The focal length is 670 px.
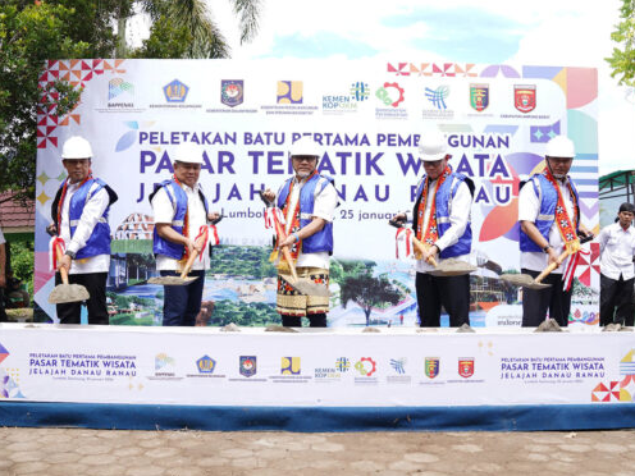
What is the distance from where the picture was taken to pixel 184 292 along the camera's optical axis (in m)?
4.38

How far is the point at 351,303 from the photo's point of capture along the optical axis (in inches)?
248

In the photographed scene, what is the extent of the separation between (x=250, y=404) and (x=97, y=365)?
84cm

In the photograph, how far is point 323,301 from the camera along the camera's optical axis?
4.32m

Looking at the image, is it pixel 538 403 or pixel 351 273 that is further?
pixel 351 273

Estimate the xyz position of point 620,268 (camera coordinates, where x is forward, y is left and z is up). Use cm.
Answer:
(659, -297, -30)

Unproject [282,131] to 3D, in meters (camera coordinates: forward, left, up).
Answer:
(6.23, 0.32, 0.98)

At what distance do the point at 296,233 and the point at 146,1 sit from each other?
7996 mm

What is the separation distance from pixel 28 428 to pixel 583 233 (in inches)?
149

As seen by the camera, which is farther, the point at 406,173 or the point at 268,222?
the point at 406,173

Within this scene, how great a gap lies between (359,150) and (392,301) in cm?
144

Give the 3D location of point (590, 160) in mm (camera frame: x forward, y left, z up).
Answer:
(6288, -2547, 720)

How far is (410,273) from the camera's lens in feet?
20.7

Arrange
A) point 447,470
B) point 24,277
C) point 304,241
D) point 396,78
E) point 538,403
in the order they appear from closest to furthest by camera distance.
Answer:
point 447,470
point 538,403
point 304,241
point 396,78
point 24,277

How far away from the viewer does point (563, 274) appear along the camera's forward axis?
4547 millimetres

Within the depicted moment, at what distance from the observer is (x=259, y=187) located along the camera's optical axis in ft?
20.6

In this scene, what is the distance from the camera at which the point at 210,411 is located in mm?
3575

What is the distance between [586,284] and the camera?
6.27 meters

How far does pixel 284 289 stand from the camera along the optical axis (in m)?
4.38

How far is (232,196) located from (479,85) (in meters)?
2.50

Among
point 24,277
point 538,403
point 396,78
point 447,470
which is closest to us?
point 447,470

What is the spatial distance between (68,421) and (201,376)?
0.79 metres

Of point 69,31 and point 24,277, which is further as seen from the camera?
point 24,277
